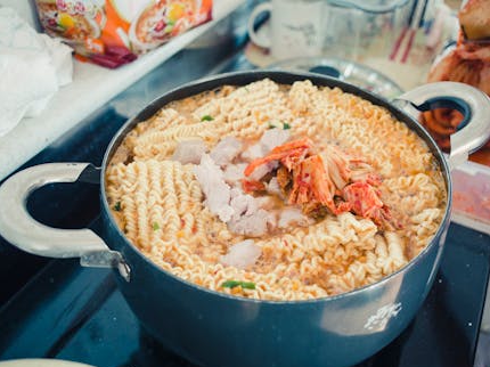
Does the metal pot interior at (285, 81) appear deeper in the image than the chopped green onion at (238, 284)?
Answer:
yes
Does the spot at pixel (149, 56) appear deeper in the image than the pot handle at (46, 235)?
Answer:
yes
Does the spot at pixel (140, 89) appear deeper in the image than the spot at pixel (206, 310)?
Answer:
yes
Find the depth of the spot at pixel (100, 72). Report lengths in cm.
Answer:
roughly 72.3 centimetres
